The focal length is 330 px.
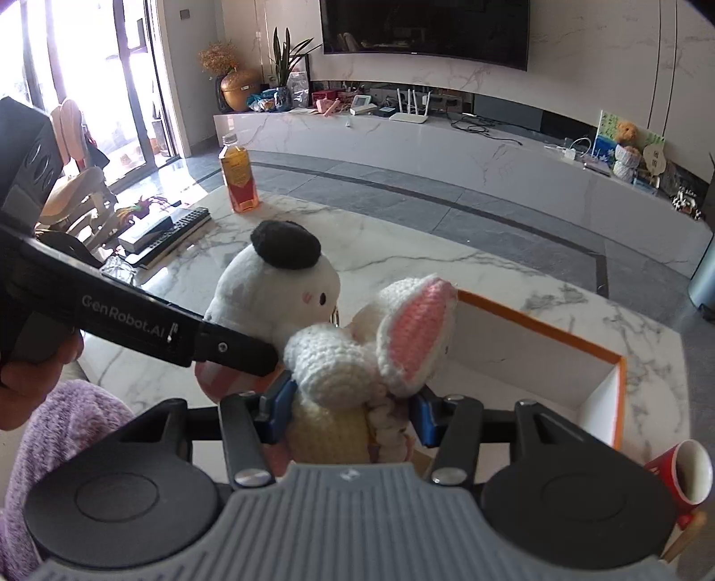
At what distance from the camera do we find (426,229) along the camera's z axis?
140.5 centimetres

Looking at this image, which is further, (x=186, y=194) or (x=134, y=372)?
(x=186, y=194)

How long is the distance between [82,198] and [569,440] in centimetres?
200.3

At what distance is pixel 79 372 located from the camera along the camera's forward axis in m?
0.410

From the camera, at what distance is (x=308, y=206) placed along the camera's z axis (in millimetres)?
735

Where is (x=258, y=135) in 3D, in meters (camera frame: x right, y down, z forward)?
(-0.730, -1.259, 2.231)

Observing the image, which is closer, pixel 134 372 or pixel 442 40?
pixel 134 372

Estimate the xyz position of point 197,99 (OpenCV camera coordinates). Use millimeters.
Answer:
(-1354, -1738, 2244)

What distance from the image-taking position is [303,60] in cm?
182.0

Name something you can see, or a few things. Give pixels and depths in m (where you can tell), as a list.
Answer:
- box (536, 331): 0.315 m
- knit rabbit (353, 358)
- bottle (239, 179): 0.679 m
- red cup (684, 474)

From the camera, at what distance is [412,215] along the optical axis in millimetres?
1497

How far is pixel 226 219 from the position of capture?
71.8 cm

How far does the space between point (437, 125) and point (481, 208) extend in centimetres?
51.9

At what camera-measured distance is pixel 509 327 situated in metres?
0.333

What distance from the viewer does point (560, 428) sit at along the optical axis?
0.228 ft

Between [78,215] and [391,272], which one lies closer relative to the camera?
[391,272]

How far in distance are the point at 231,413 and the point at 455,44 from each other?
1.931 meters

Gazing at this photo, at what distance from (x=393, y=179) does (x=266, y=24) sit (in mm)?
1593
